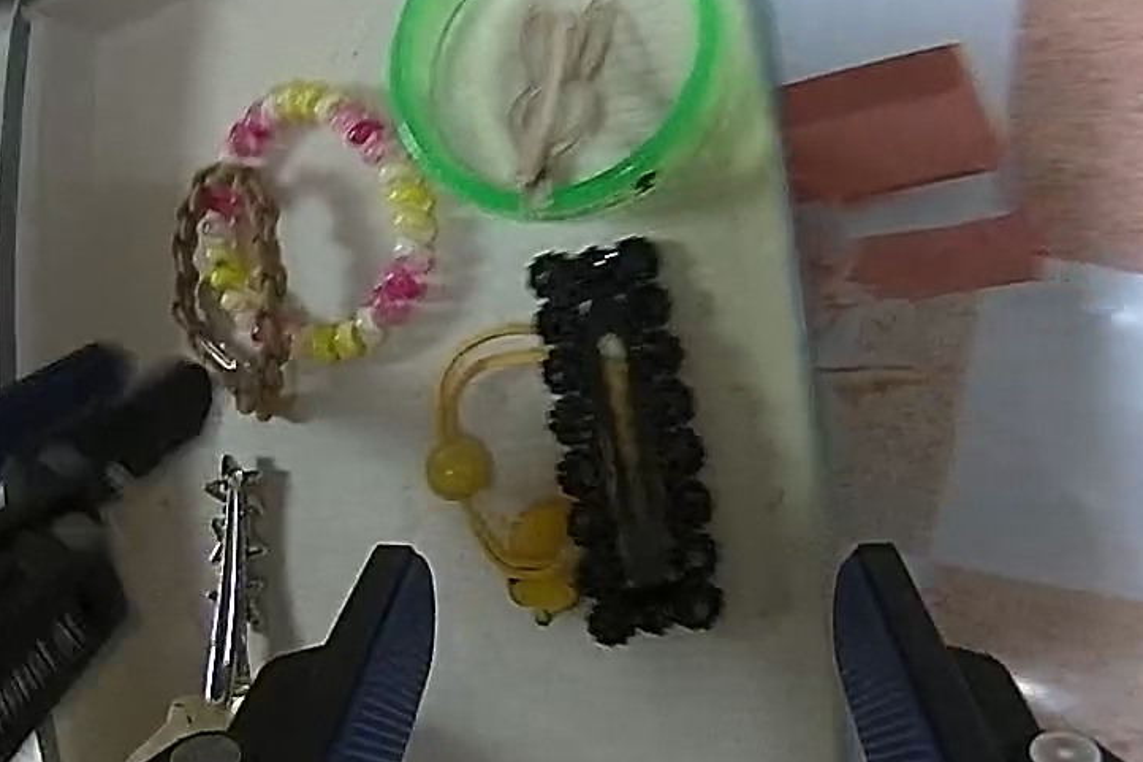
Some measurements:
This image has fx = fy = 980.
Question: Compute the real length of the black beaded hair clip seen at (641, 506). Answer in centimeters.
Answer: 8.0 centimetres

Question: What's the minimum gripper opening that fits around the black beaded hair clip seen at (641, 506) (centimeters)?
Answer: 2.7 centimetres

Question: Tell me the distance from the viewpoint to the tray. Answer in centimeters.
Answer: 19.7 centimetres

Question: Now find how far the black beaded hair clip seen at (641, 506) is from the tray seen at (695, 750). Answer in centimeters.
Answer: 5.8 centimetres

